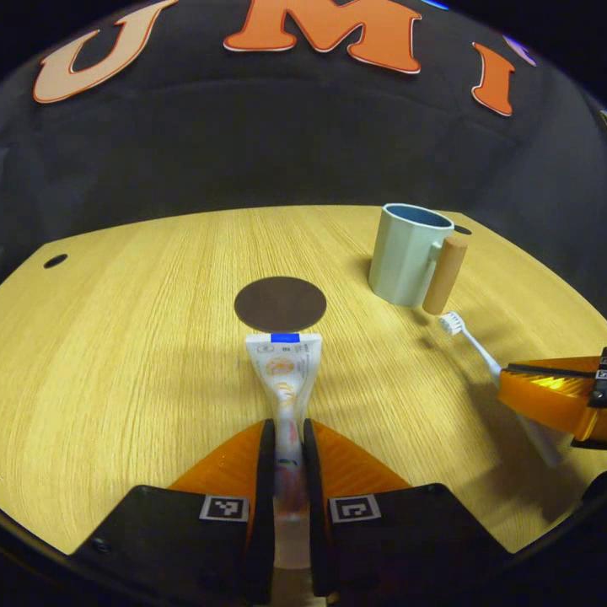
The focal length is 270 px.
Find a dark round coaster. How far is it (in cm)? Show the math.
Pixel: (281, 304)
Endpoints: (234, 304), (325, 304)
Size in pixels = 325 − 234 = 91 px
Actual size ≈ 9.3 cm
Distance from the camera = focal length × actual size ÷ size in pixels = 270 × 9.3 ÷ 91 = 27.6 cm
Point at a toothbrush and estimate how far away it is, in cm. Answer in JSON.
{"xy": [453, 325], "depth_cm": 19.7}
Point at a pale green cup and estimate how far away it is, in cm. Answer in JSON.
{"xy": [416, 228], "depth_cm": 21.3}
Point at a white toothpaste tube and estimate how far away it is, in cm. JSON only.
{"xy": [284, 352], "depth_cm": 16.1}
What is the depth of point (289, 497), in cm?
8.5
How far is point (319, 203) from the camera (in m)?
0.532
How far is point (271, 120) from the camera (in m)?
0.361
